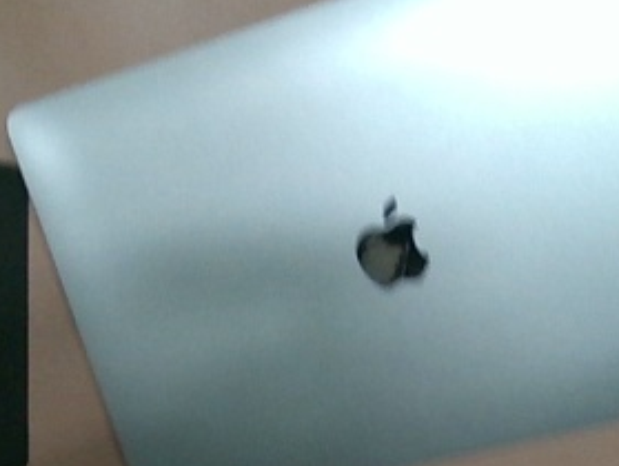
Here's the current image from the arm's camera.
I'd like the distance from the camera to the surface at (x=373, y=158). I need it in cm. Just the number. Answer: 38.7
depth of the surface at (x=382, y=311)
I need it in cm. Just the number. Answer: 39.6
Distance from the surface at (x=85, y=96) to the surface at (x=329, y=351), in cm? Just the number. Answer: 16.0
